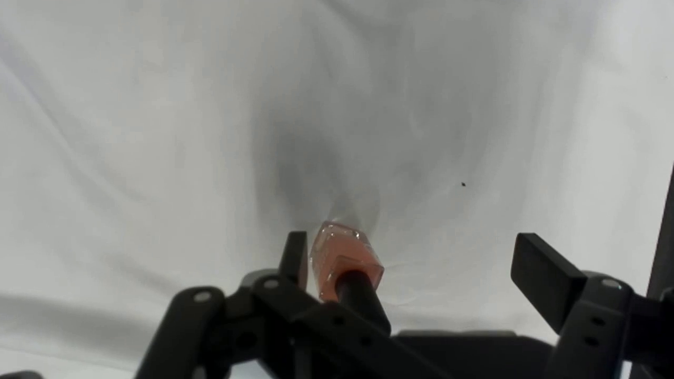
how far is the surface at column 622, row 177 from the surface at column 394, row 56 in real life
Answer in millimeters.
roughly 177 mm
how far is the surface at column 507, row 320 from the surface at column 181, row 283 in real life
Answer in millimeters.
roughly 224 mm
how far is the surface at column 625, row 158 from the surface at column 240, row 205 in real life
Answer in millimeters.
roughly 243 mm
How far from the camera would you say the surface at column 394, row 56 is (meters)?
0.201 m.
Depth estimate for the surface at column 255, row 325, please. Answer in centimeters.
The camera is 11.2 cm from the surface at column 255, row 325.
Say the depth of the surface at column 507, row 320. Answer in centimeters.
Roughly 28.0 cm.
